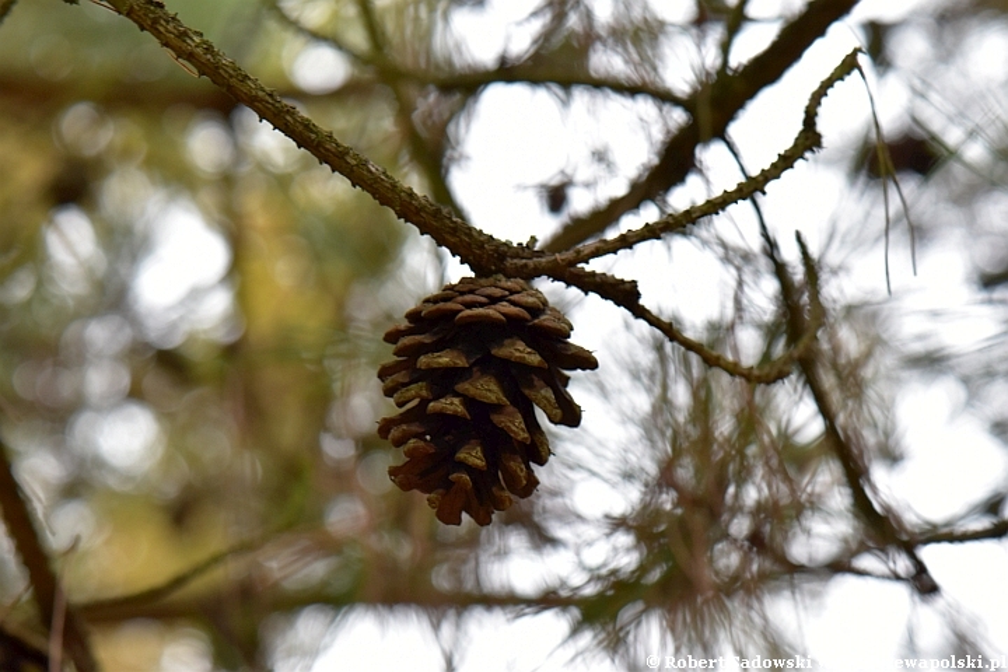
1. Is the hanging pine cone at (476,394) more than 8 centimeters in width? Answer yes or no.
no
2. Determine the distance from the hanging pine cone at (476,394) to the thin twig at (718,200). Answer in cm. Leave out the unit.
6.5
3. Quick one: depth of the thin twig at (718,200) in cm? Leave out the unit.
31.4
